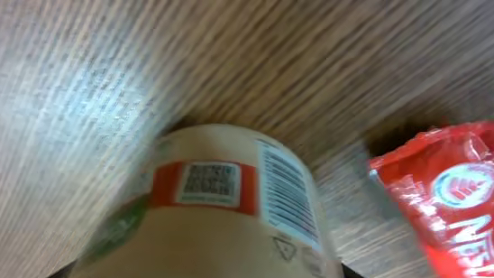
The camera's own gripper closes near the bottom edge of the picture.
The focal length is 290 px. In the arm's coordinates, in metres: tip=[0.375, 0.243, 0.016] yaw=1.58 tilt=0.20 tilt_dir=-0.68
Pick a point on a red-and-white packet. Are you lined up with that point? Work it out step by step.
Red-and-white packet: at (438, 174)
Spot straight below the gripper: (217, 209)
Gap right in the image ≈ 0.065 m
Gap up in the image ≈ 0.032 m
Image right, in the arm's axes = (cos(yaw), sin(yaw)) = (cos(1.58), sin(1.58)) = (-0.009, 1.000)
Image up, in the arm's axes = (-sin(yaw), cos(yaw)) = (-1.000, -0.009)
Move = gap right × image right + gap up × image up = 0.065 × (-0.009, 1.000) + 0.032 × (-1.000, -0.009) = (-0.033, 0.065) m
Target = tip + move = (0.375, 0.243) + (-0.033, 0.065) = (0.342, 0.308) m
Length of the move = √((-0.033)² + 0.065²) = 0.073 m
Lined up (within 0.02 m)? 0.073 ≥ 0.02, so no
